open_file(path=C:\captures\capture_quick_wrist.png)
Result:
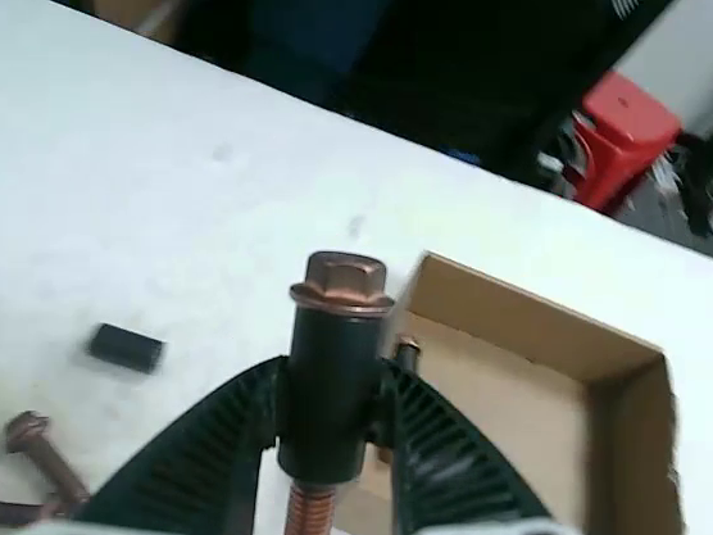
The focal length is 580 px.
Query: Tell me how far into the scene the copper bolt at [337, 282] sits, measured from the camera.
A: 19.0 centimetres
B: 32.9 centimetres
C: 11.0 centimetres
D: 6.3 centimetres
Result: C: 11.0 centimetres
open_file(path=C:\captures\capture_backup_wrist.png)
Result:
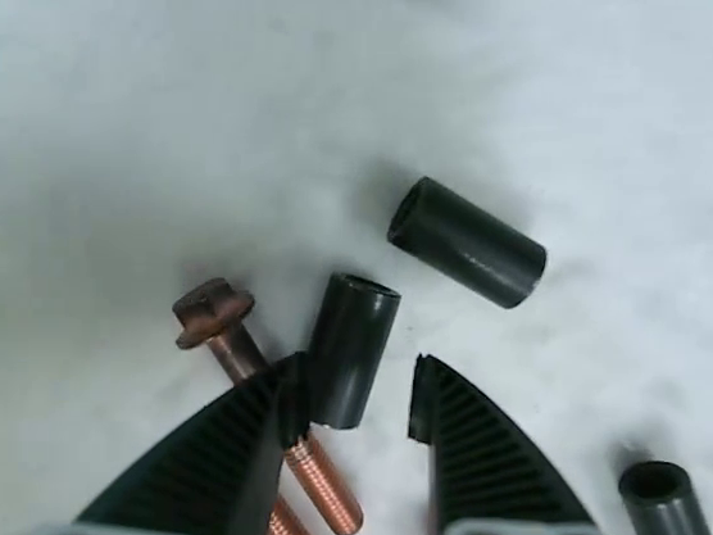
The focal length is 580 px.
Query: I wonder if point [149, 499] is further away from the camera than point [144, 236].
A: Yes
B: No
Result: B: No
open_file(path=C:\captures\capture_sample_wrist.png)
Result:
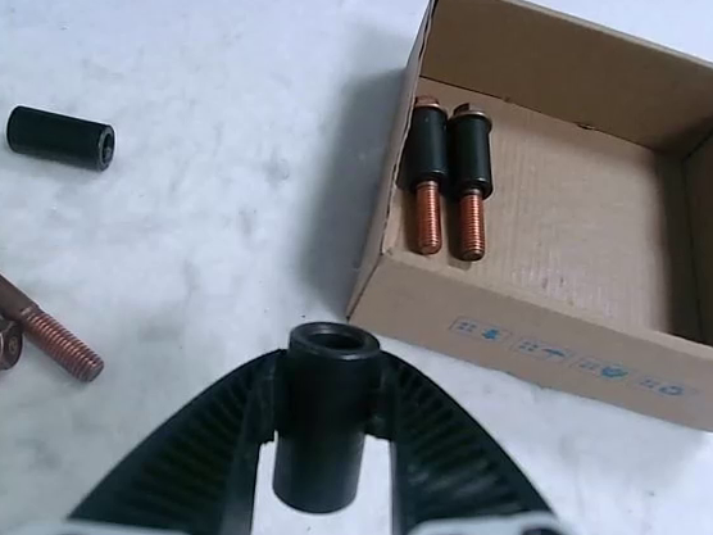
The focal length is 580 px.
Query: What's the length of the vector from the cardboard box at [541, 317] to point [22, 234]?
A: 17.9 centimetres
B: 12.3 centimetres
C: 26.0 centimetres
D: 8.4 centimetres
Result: A: 17.9 centimetres
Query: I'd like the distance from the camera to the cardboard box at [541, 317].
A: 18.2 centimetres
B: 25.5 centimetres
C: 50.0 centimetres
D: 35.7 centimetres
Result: A: 18.2 centimetres
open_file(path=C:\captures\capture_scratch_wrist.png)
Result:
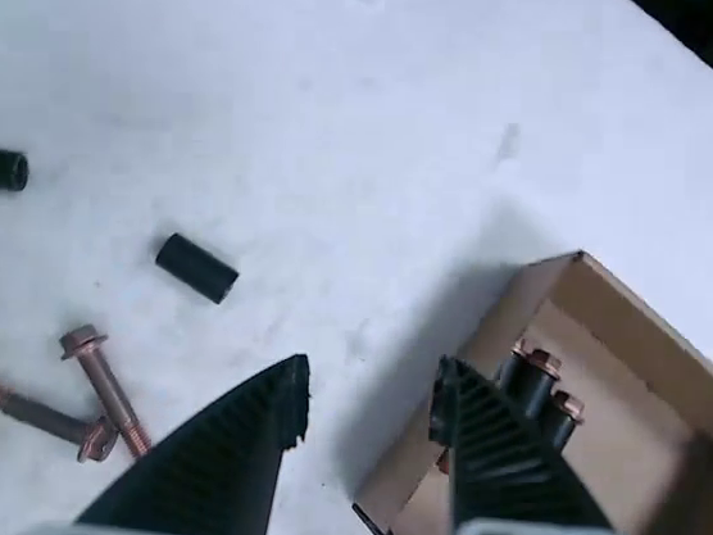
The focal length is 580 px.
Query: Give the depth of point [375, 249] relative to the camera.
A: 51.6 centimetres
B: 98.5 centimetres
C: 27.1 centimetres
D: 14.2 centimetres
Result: C: 27.1 centimetres
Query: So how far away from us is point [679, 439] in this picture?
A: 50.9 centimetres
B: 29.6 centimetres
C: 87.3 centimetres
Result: B: 29.6 centimetres
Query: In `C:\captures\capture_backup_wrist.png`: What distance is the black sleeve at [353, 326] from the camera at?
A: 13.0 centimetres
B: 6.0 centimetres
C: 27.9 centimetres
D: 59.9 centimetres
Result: A: 13.0 centimetres
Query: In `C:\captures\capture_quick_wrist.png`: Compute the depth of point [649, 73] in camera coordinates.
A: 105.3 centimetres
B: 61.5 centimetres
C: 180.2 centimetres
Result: C: 180.2 centimetres
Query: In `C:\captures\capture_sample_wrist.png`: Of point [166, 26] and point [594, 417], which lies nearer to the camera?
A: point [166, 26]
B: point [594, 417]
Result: B: point [594, 417]
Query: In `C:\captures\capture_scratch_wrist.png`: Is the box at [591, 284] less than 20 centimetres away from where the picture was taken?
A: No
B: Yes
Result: A: No
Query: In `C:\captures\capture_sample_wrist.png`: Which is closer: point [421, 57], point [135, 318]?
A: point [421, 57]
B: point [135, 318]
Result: B: point [135, 318]
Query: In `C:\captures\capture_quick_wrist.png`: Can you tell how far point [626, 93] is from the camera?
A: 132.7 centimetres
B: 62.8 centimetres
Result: A: 132.7 centimetres
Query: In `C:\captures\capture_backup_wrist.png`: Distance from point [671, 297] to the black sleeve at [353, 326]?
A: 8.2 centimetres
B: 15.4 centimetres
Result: A: 8.2 centimetres
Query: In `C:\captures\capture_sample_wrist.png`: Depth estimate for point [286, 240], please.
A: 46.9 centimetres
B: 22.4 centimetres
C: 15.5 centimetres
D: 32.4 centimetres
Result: B: 22.4 centimetres
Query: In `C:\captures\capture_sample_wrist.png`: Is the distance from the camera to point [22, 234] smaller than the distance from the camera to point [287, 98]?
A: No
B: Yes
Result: B: Yes
